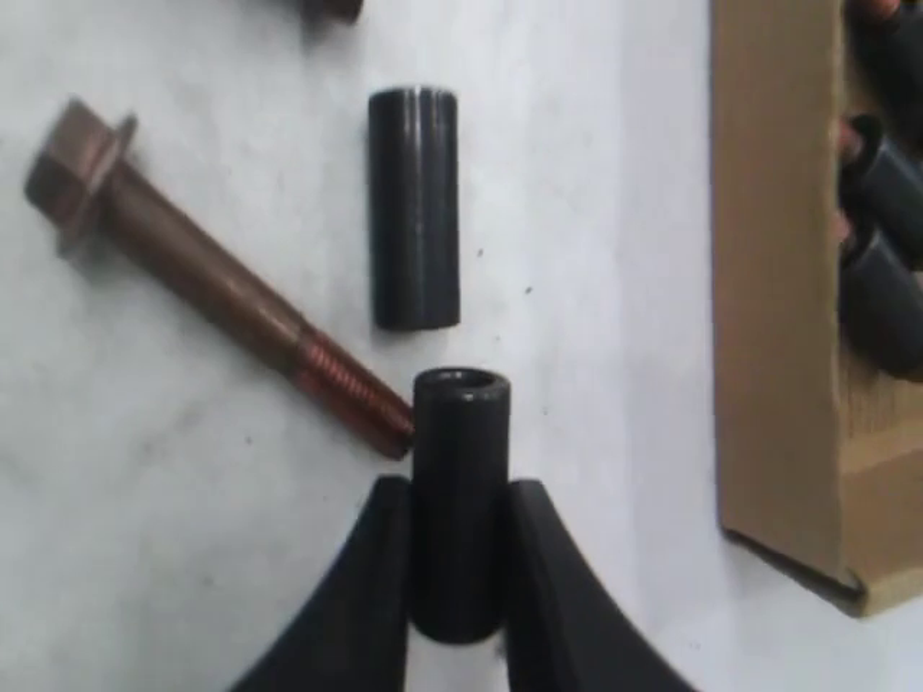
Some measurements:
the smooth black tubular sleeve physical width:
1.5 centimetres
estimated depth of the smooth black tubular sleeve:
10.9 centimetres
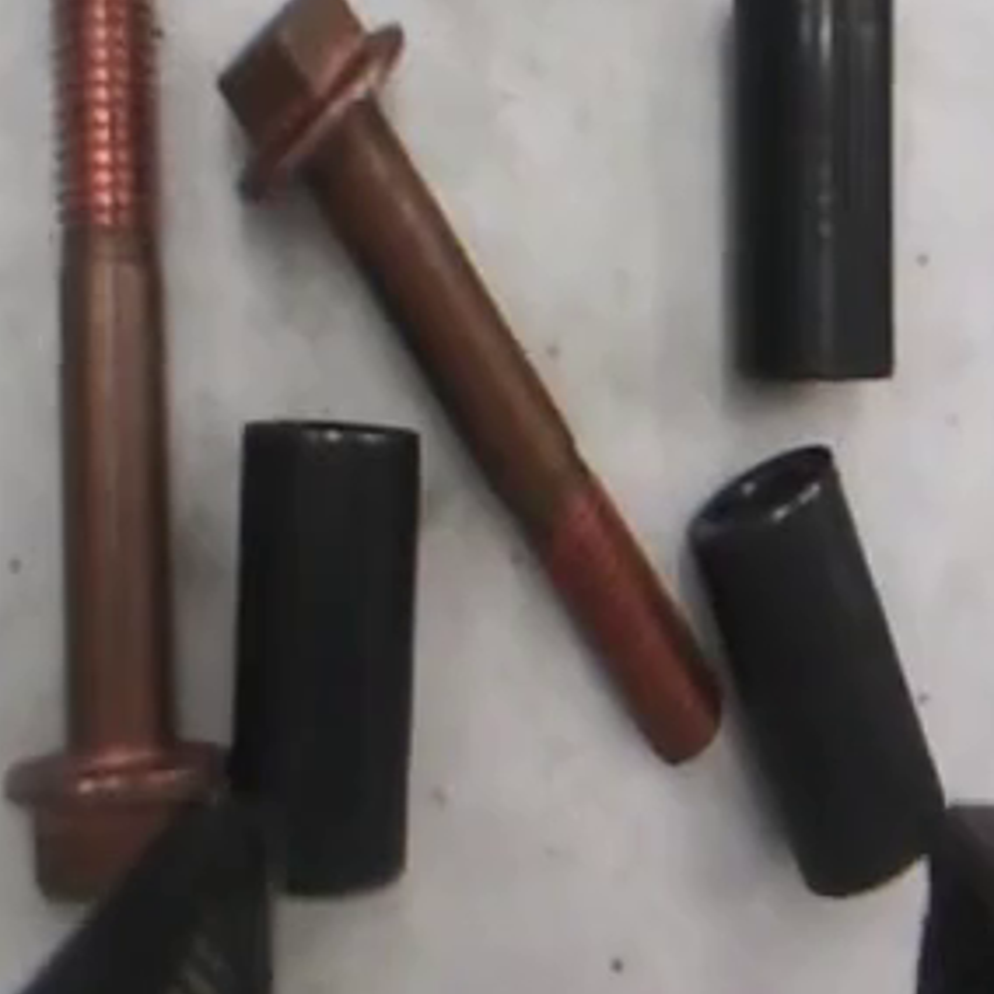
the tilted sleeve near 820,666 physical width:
1.6 centimetres
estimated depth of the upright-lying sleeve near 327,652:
15.4 centimetres
